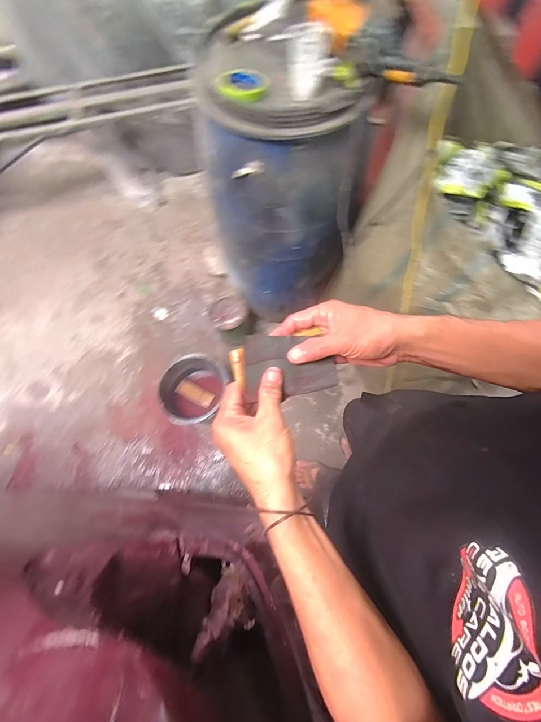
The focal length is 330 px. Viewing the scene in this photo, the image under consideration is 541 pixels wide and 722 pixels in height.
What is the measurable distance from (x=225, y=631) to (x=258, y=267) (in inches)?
35.81

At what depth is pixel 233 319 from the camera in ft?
4.375

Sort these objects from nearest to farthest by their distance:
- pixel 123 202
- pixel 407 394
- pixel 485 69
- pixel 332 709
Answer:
pixel 332 709 < pixel 407 394 < pixel 485 69 < pixel 123 202

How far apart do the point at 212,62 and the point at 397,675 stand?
1.010m

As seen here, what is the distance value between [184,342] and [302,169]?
92.1 cm

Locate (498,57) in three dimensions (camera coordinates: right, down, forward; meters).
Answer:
(0.478, -0.635, 0.682)

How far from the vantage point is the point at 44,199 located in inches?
63.53

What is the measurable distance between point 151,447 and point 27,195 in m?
1.352

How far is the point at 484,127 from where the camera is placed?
78.1cm

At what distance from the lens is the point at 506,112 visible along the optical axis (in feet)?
2.437

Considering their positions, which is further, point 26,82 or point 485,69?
point 26,82

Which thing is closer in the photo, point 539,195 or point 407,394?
point 407,394

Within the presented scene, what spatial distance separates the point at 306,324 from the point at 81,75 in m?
1.620

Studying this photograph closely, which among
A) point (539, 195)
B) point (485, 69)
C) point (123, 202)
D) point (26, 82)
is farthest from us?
point (123, 202)

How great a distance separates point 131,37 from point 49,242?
962 mm

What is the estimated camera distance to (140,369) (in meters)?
1.454

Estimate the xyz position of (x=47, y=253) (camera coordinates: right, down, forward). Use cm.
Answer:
(-112.5, -53.9, 164.0)

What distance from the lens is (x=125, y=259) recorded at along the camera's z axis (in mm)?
1573

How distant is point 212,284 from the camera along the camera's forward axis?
1560 mm

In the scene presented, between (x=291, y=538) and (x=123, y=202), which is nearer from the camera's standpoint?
(x=291, y=538)

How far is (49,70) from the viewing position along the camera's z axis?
125.3 centimetres

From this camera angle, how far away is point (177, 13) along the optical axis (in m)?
1.174

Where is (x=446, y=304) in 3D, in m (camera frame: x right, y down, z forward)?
(0.459, -0.148, 0.849)
